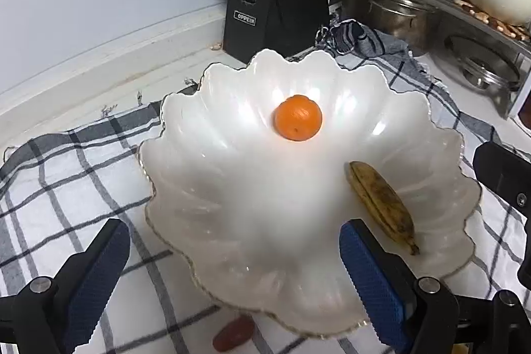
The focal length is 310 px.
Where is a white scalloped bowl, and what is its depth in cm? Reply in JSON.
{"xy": [253, 205], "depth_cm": 27.2}
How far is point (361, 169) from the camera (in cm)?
26.5
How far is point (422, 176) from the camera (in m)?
0.26
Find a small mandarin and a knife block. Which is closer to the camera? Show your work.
Small mandarin: at (297, 117), depth ≈ 30.7 cm
Knife block: at (283, 17), depth ≈ 39.1 cm
Comparison: 30.7 < 39.1
Closer to the camera: small mandarin
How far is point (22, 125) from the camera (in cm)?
34.7
